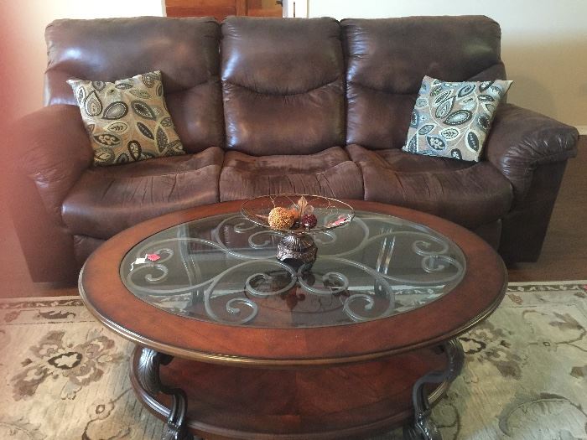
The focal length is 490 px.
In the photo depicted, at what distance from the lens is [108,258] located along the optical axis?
1295 mm

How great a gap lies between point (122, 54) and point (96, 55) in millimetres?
116

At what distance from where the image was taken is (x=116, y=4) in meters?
2.83

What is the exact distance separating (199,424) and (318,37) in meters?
1.88

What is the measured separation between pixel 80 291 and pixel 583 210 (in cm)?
262

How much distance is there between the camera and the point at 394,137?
2377 mm

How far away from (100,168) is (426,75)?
1.58 meters

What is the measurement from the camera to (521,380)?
148cm

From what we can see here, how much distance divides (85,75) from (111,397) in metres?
1.53

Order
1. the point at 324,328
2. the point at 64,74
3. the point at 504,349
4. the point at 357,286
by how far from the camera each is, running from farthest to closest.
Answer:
1. the point at 64,74
2. the point at 504,349
3. the point at 357,286
4. the point at 324,328

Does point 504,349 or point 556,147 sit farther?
point 556,147

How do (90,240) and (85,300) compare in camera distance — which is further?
(90,240)

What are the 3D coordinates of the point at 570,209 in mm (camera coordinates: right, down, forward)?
(1538, -56, 2695)

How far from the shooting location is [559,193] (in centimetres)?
290

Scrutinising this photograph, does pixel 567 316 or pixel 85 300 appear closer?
pixel 85 300

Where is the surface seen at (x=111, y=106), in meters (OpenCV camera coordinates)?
(-0.79, -0.49, 2.10)

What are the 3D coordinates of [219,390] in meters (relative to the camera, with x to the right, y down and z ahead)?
(-0.19, 0.43, 1.23)

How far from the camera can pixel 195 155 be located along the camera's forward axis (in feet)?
7.34

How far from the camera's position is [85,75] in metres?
2.27

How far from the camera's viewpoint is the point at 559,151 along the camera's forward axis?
1.92 m

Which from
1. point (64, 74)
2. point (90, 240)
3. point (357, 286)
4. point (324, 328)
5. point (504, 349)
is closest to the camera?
point (324, 328)

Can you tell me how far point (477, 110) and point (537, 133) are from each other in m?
0.29

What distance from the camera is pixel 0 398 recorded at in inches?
55.6
